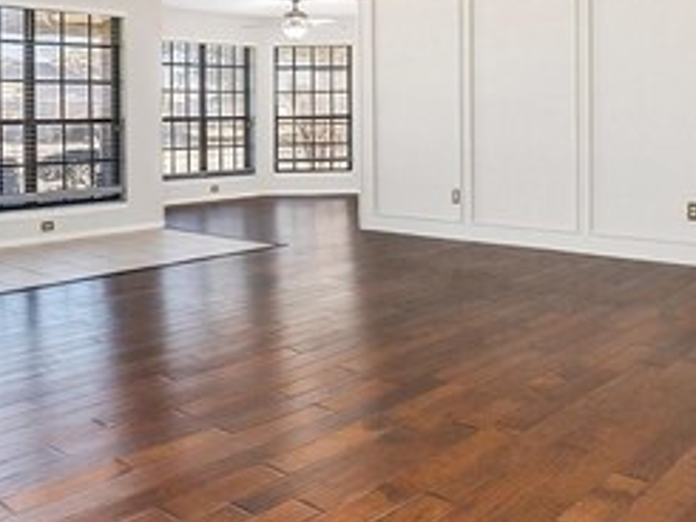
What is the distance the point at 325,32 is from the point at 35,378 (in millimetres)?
8073

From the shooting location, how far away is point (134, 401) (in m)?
3.34

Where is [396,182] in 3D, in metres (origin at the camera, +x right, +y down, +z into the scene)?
(0.43, -0.75, 7.84)

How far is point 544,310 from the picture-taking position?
4874mm

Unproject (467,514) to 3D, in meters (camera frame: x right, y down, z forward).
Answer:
(0.32, 0.67, 2.48)

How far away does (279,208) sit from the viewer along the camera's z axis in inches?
386

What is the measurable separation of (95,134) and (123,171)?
436 millimetres

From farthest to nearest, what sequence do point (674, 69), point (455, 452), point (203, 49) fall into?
point (203, 49) > point (674, 69) > point (455, 452)

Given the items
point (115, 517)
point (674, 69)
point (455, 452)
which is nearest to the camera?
point (115, 517)

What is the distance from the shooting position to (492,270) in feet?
19.7

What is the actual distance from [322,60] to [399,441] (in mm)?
8730

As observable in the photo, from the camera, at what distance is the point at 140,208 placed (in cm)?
799

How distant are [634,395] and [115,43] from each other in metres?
5.88

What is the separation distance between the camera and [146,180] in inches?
316

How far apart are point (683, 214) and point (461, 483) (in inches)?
164

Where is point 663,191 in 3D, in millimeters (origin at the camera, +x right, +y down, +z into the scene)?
(2246, -533, 6255)

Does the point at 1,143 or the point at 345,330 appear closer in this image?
the point at 345,330

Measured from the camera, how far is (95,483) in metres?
2.63

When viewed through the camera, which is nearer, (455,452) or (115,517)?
(115,517)

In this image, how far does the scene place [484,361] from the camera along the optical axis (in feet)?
12.8

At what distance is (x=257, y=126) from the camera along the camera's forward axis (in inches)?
434

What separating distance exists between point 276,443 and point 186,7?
7.82 metres
